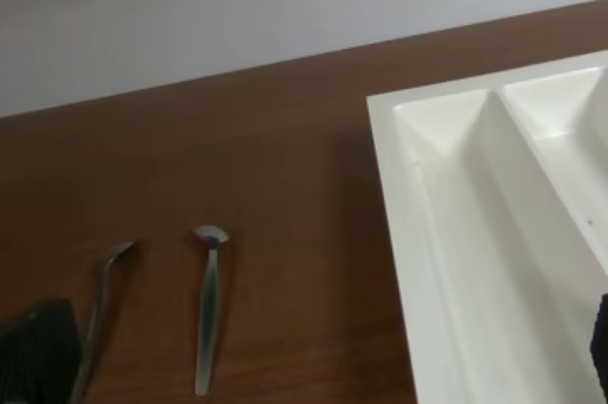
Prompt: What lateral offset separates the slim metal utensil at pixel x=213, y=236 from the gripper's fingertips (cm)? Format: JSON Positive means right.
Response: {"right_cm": -9.0}

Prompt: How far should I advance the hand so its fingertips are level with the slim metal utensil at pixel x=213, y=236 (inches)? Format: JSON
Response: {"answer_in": 9.6}

